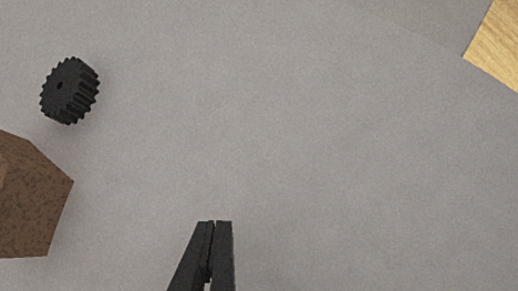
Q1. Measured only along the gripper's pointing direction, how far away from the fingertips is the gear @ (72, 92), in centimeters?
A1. Roughly 5.9 cm ahead of the tips.

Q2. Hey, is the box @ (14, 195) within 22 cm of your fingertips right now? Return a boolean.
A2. true

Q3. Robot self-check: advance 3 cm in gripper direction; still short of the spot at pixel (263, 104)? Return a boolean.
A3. true

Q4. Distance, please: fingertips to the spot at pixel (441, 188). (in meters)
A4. About 0.113 m.

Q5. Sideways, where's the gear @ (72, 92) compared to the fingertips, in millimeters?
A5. 97 mm to the left, roughly.

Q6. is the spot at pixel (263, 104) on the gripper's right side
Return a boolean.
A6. true

